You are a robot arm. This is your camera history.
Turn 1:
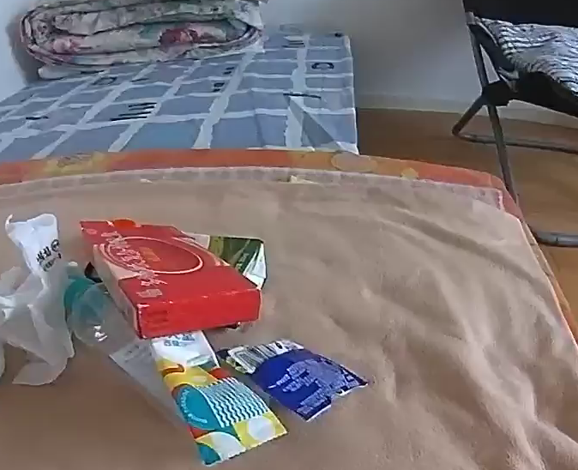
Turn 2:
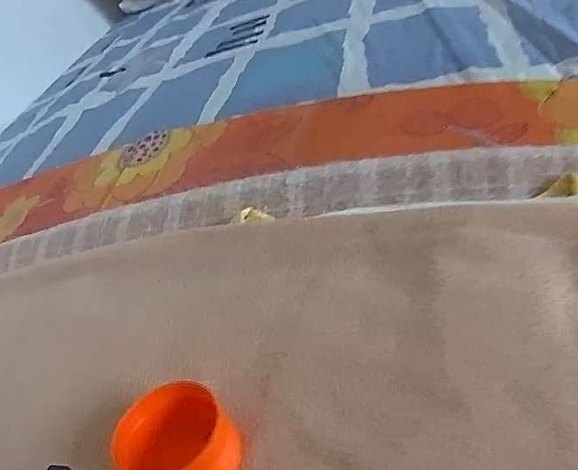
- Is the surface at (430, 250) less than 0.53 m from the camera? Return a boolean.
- True
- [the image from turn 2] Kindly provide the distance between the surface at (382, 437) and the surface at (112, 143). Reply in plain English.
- approx 0.50 m
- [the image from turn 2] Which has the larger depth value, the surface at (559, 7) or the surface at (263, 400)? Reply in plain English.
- The surface at (559, 7) is more distant.
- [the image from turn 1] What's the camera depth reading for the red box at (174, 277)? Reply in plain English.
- Roughly 0.31 m from the viewpoint.
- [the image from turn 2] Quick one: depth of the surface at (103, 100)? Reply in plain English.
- 0.74 m or so.
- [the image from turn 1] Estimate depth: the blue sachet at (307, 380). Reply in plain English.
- 0.30 m.
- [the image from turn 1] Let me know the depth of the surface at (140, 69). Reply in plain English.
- Depth: 1.43 m.
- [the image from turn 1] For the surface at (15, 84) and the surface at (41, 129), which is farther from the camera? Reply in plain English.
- It would be the surface at (15, 84).
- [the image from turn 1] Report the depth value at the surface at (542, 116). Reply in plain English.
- It's about 1.87 m away.
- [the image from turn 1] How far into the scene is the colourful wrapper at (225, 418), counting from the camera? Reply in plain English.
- Its depth is about 0.24 m.
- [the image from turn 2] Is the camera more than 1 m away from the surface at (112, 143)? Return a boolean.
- False
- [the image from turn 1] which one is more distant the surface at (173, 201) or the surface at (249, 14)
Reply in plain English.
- My answer is the surface at (249, 14).
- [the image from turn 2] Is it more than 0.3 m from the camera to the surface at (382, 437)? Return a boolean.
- False
